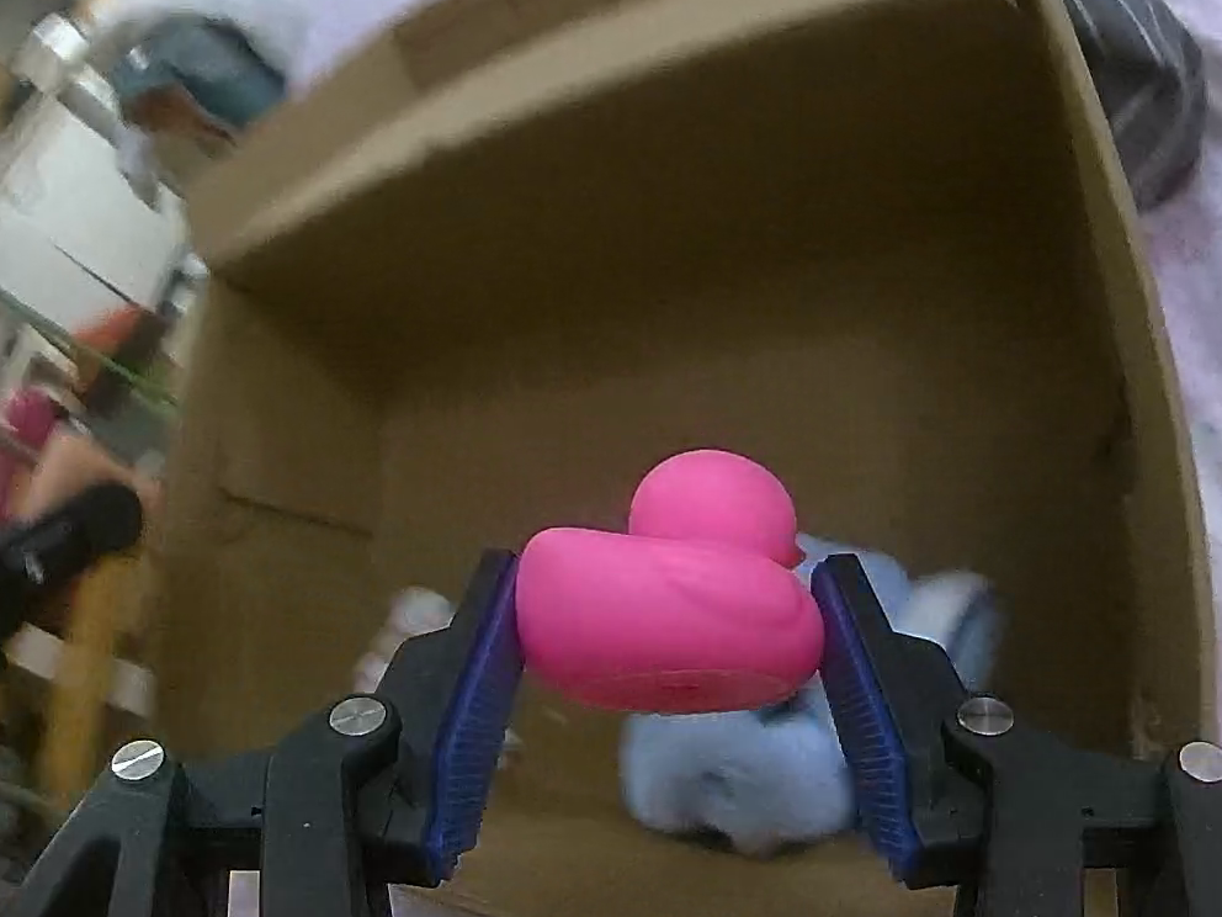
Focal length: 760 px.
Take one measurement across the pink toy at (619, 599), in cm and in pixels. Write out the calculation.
Real size ≈ 4.0 cm
Opposite edges: (518, 620), (794, 565)
Size in the image = √((794 − 518)² + (620 − 565)²) = 281 px
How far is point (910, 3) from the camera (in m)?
0.139
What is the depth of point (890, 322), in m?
0.229
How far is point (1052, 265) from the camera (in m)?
0.206
